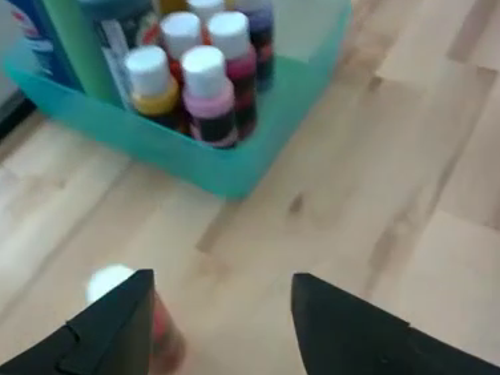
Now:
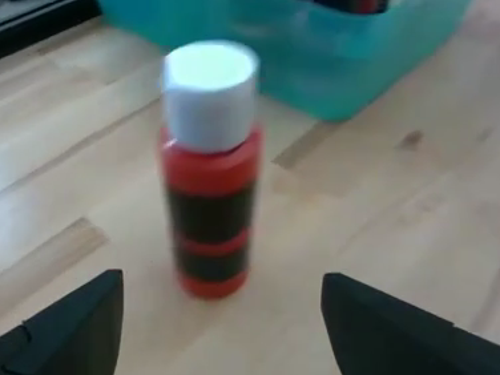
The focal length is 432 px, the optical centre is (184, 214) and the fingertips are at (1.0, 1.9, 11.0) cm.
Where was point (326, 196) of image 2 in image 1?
[236, 272]
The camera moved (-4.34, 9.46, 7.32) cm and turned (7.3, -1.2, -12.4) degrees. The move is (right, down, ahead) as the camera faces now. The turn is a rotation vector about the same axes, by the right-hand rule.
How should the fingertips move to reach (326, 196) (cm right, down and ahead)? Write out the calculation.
In image 1: (236, 272)
Lens distortion: small
With the camera's turn undone = (236, 272) rotated by (-7.3, 1.2, 12.4) degrees = (227, 340)
Disparity in y = 340 - 196 = 144 px
Pixels from centre = 340 - 214 = 126 px
Depth = (focal length × move down - pixels from centre × move ahead) / disparity = (432 × 9.46 - 126 × 7.32) / 144 = (4086.72 - 922.32) / 144 = 3164.4 / 144 = 22.0 cm
Right of the camera = (x - centre x) × depth / focal length = (326 - 184) × 22.0 / 432 = 7.2 cm
Down from the camera = (y - centre y) × depth / focal length = (196 - 214) × 22.0 / 432 = -0.9 cm
Offset = (right, down, depth) - fingertips = (7.2, -0.9, 22.0) - (1.0, 1.9, 11.0) = (6.2, -2.8, 11.0) cm
If I closed now, would that point be between the fingertips? no
